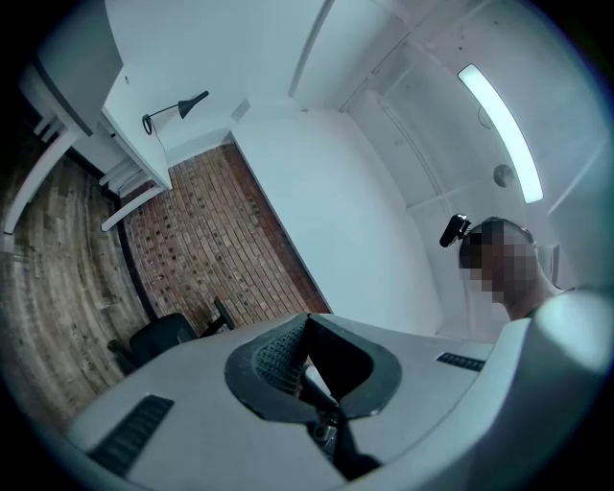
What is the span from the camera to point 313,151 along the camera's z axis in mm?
1283

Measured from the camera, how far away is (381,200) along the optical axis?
1495mm

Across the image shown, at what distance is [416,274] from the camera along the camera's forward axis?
1.57 m

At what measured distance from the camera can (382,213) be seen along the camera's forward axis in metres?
1.47

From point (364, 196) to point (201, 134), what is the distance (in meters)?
1.64

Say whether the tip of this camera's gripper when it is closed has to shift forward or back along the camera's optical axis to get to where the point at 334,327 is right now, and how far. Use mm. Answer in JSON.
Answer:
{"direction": "back", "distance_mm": 31}

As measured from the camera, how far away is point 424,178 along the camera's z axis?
1.30 metres

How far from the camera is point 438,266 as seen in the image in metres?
1.58

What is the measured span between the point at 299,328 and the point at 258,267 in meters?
1.10

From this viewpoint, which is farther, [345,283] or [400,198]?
[400,198]

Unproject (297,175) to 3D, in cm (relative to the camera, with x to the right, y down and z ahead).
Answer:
(-7.7, -59.3, 119.3)

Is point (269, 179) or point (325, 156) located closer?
point (269, 179)

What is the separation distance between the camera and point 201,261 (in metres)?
0.97

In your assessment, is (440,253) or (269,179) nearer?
(269,179)

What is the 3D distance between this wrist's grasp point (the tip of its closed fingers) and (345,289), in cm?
120.9

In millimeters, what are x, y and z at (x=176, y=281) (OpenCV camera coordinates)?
(-1013, 294, 878)

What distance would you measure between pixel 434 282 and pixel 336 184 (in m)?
2.03

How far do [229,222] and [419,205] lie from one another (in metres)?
2.04

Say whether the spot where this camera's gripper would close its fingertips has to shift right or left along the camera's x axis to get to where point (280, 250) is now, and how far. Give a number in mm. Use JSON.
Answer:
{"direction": "left", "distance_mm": 225}

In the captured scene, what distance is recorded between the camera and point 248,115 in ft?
3.28

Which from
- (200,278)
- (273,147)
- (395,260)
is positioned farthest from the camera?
(395,260)

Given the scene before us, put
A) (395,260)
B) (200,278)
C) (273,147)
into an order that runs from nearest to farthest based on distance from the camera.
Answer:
(200,278) → (273,147) → (395,260)

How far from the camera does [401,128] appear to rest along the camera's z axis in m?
1.21

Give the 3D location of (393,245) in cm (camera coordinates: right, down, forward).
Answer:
(97.6, 1.5, 147.8)

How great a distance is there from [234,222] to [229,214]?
7.8 centimetres

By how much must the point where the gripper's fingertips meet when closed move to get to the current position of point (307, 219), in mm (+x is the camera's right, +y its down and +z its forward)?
(-1, -256, 1064)

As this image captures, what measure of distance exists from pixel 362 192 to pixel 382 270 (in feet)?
2.77
